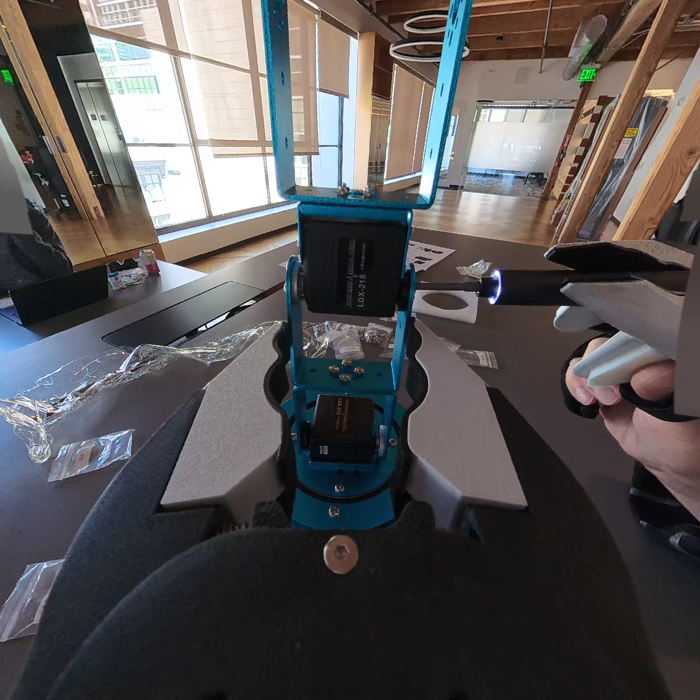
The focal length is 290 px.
The distance from the camera to the spot at pixel (47, 254) is 1.4 meters.
Seen from the camera, the spot at pixel (68, 82) lies at a depth of 2.0 meters.
The distance from the camera to the spot at pixel (382, 28) exceeds that to the spot at pixel (197, 245) by 1.4 meters.
The camera depth at the spot at pixel (116, 313) is 0.5 meters.
